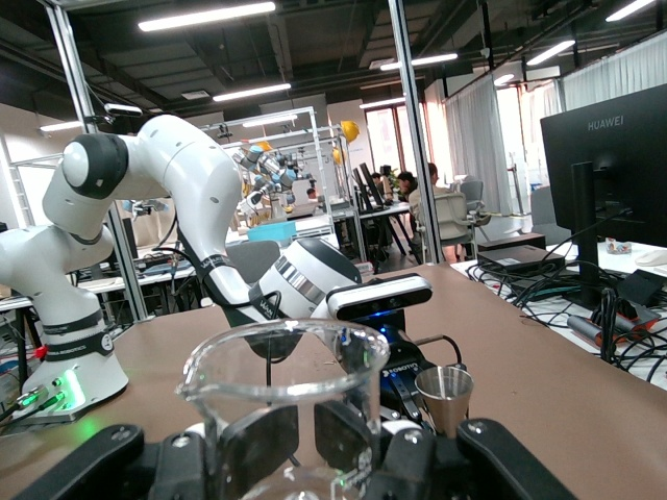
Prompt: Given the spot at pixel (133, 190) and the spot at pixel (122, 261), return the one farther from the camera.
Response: The spot at pixel (122, 261).

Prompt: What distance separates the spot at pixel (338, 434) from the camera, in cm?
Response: 10.0 centimeters.

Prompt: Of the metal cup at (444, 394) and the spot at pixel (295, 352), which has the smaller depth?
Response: The spot at pixel (295, 352).

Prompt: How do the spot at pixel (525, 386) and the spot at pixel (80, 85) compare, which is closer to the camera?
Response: The spot at pixel (525, 386).

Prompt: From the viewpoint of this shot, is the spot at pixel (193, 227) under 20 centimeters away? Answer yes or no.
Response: No.

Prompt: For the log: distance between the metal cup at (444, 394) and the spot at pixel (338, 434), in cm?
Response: 27.8 centimeters.

